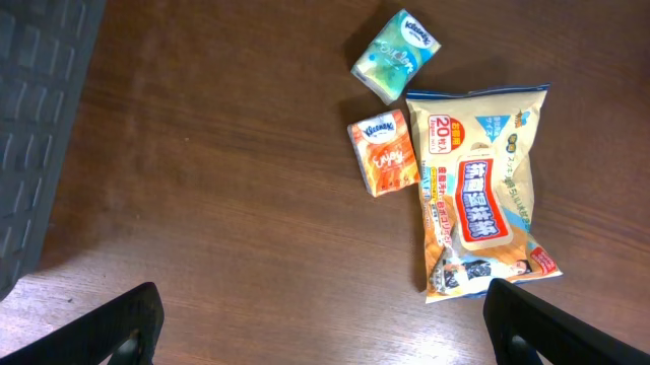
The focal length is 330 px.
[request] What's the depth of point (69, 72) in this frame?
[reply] 11.1 in
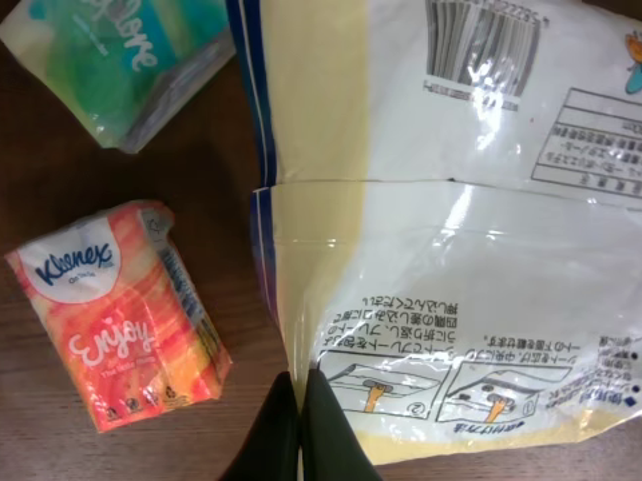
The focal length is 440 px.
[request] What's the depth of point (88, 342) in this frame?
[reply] 5.7 in
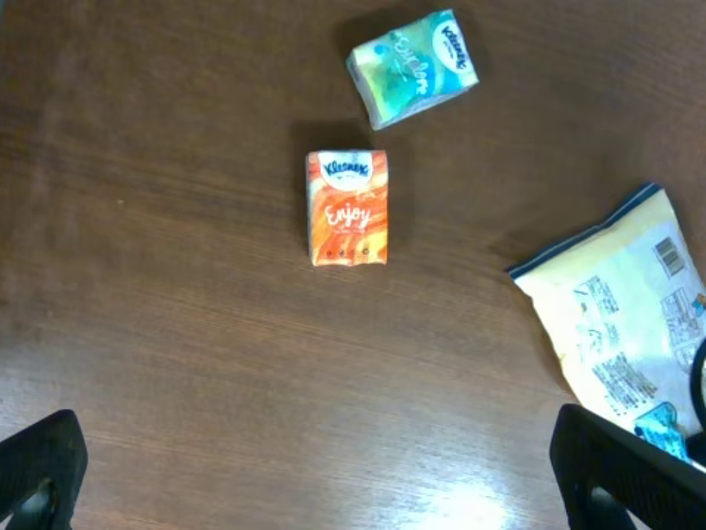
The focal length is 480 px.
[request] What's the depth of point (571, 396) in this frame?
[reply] 15.1 in
